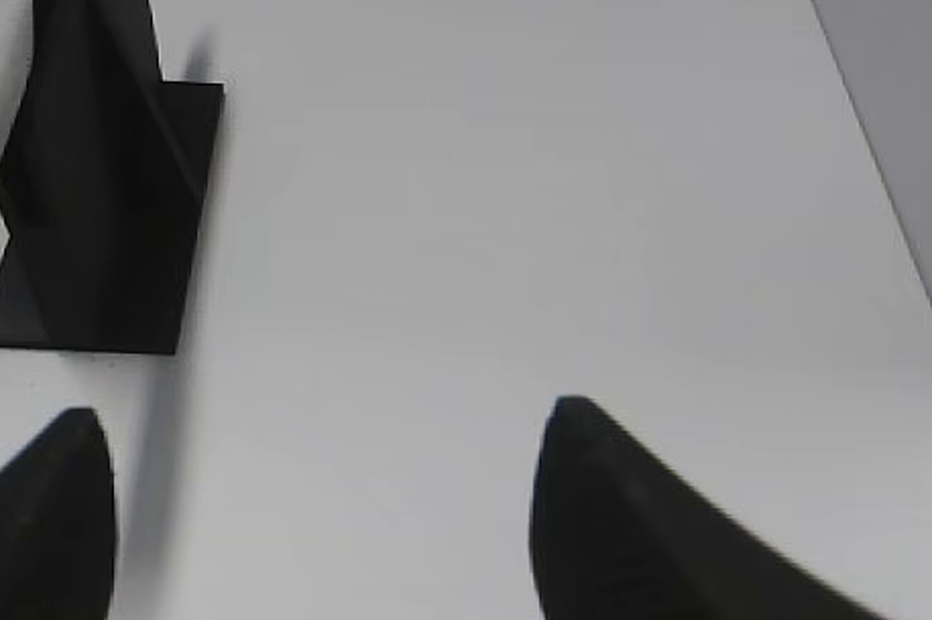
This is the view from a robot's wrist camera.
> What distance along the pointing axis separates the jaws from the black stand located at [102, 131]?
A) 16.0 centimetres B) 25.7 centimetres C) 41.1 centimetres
B
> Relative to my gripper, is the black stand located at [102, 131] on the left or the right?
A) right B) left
B
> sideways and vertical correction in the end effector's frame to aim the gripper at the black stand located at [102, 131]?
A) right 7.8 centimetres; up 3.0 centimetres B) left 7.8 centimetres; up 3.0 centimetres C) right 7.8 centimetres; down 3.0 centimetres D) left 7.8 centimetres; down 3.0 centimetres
D
